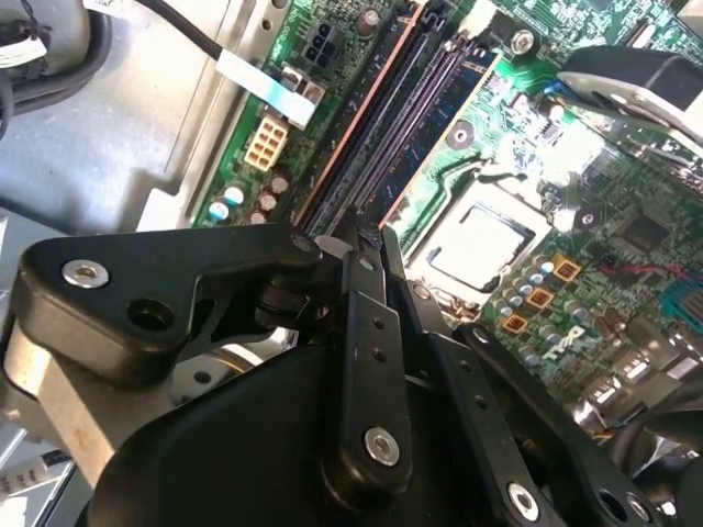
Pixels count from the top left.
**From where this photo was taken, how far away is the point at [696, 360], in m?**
The z-distance from the camera to the point at [696, 360] is 0.195 m.

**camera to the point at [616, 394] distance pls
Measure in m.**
Looking through the camera, the point at [616, 394] is about 0.251 m away.

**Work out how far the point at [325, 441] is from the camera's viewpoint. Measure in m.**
Looking through the camera, the point at [325, 441] is about 0.066 m away.

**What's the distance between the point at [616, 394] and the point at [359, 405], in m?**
The estimated distance from the point at [359, 405] to the point at [616, 394] is 0.245 m.

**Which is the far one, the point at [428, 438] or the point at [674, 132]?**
In this photo, of the point at [428, 438] and the point at [674, 132], the more distant one is the point at [674, 132].

